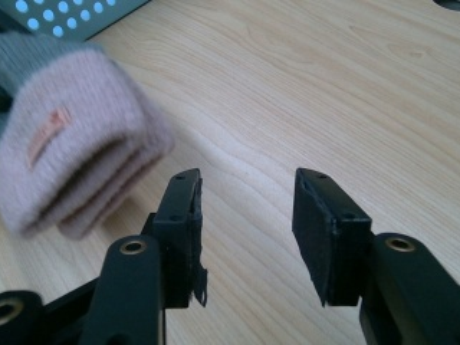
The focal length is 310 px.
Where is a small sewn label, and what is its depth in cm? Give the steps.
Pixel: (58, 118)
Edges: (27, 156), (67, 109)
Apparent span = √((67 - 27)² + (156 - 109)²) = 62 px
True span ≈ 2.6 cm
Distance = focal length × true span / apparent span = 310 × 2.6 / 62 = 13.0 cm
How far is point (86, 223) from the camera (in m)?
0.16
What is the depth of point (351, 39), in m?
0.27
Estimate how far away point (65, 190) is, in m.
0.14
